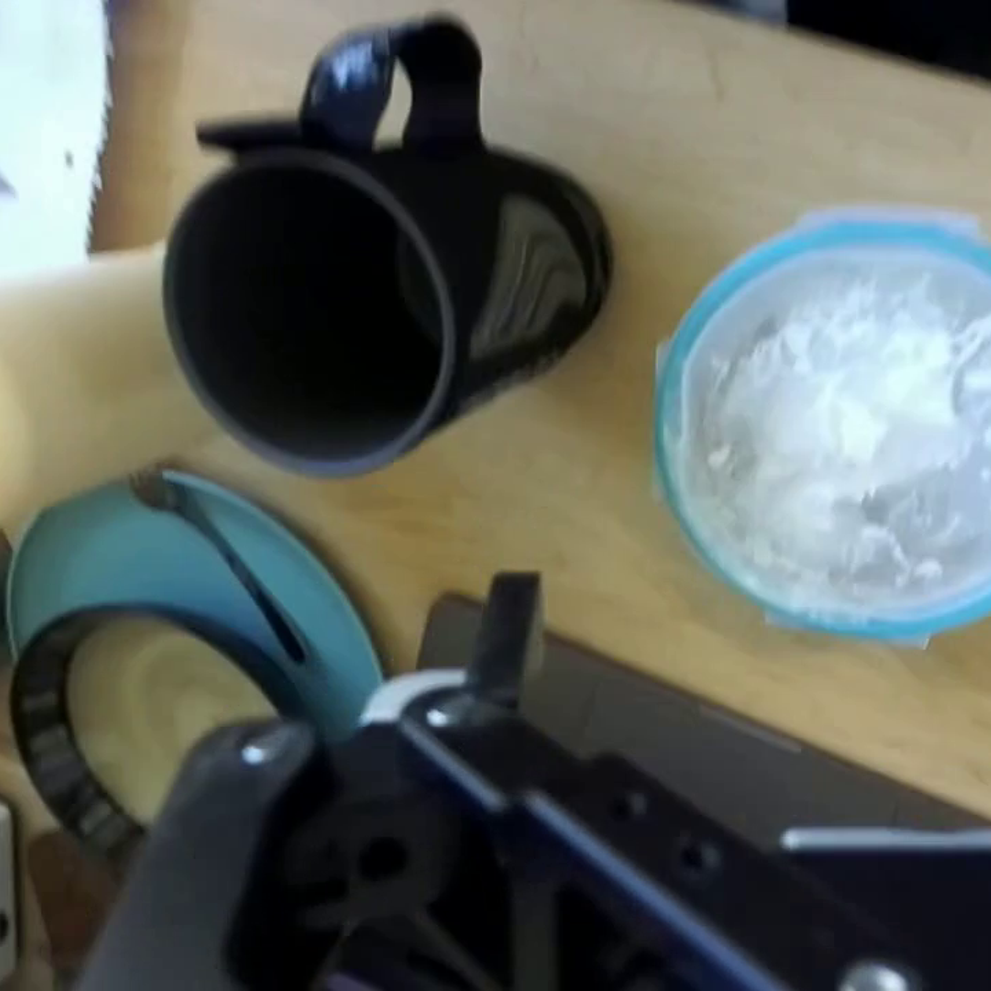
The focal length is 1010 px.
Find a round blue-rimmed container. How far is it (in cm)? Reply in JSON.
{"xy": [877, 427], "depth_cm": 39.7}
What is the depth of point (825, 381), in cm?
39.8
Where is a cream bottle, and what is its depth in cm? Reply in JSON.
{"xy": [51, 384], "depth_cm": 35.3}
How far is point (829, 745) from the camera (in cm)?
50.5
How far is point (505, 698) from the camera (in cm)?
12.5
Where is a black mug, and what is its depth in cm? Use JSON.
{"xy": [311, 311], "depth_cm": 37.9}
